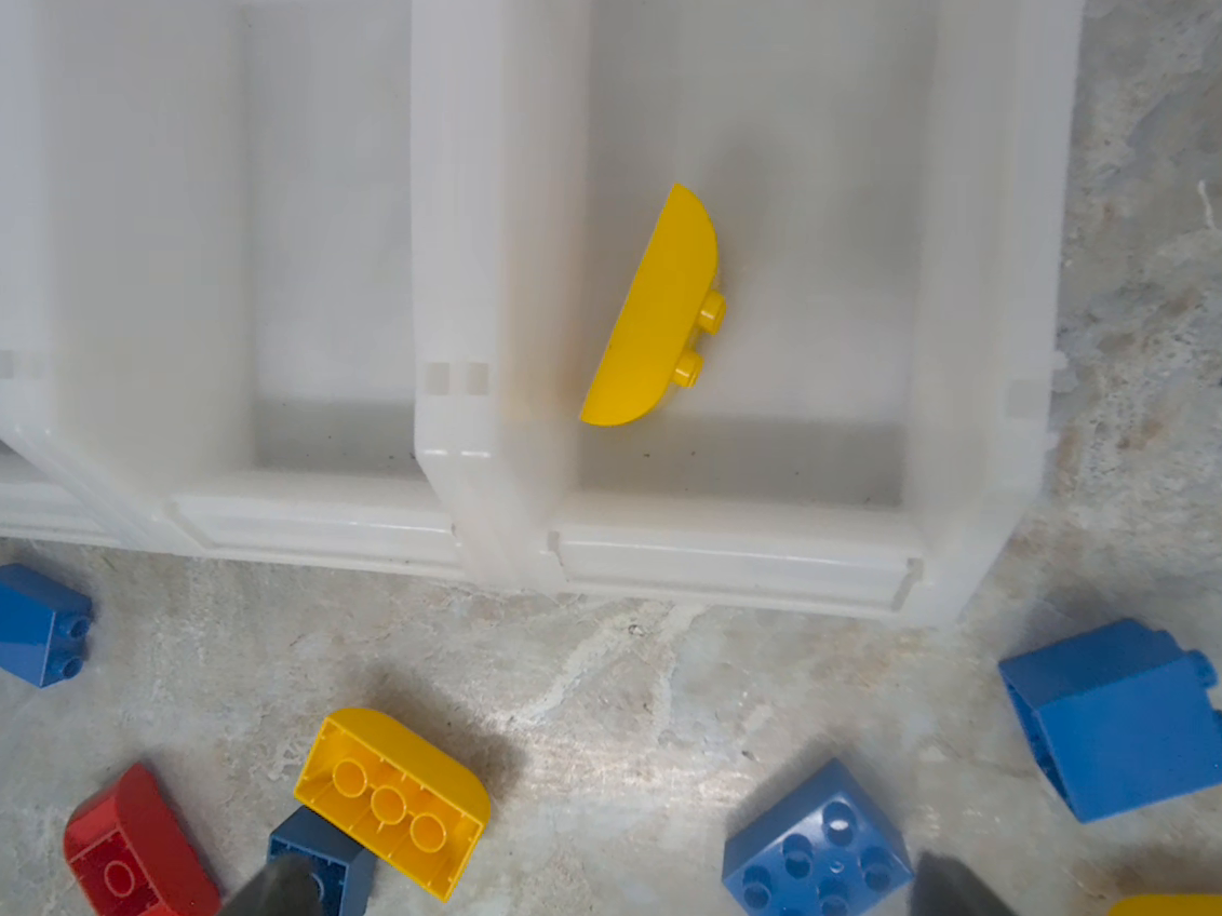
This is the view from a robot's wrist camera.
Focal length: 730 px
- Across the image, toward the smooth blue lego located at (1132,742), which way does the studded blue lego located at (30,621) need to go? Left or right?
- Right.
- Which is it in the photo: is the studded blue lego located at (30,621) up or down from the curved yellow lego located at (671,301)?
- Down.
- Would the curved yellow lego located at (671,301) turn out narrow enough for fingers spreading to 10 millimeters?
- Nope.
